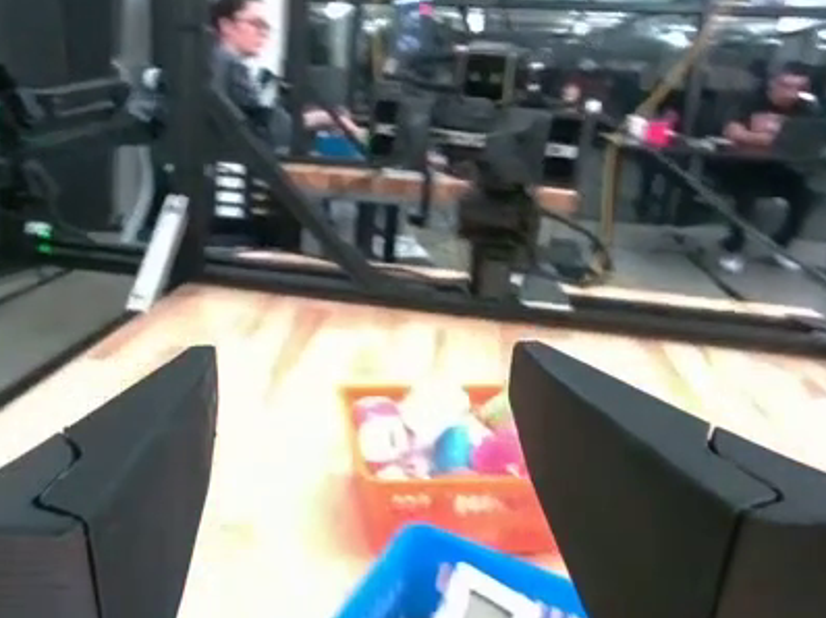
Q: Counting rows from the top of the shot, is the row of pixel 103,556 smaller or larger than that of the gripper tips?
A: Larger.
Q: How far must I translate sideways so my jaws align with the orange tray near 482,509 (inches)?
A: Right: 3.1 in.
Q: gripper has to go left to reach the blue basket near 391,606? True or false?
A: False.
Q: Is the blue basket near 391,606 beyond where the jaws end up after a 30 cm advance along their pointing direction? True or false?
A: False.
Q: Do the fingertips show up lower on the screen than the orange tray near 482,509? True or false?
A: False.
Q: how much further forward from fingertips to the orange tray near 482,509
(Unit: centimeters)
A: Roughly 20.0 cm.
